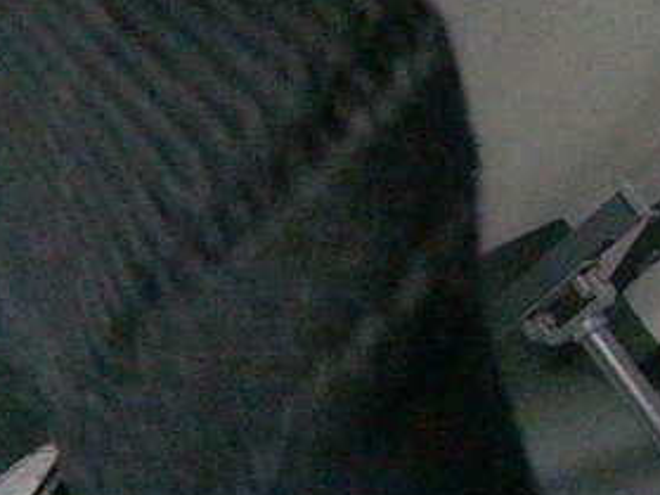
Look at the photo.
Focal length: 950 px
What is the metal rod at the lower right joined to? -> The rod is joined to a metal bracket at its upper end.
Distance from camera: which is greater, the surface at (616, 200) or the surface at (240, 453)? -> surface at (616, 200)
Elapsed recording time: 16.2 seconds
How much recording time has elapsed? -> The elapsed recording time is 16.2 seconds.
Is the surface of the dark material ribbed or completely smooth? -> Partly ribbed
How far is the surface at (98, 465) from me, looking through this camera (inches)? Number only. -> 2.7
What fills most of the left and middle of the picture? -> It is a dark, ribbed material that looks like fabric.
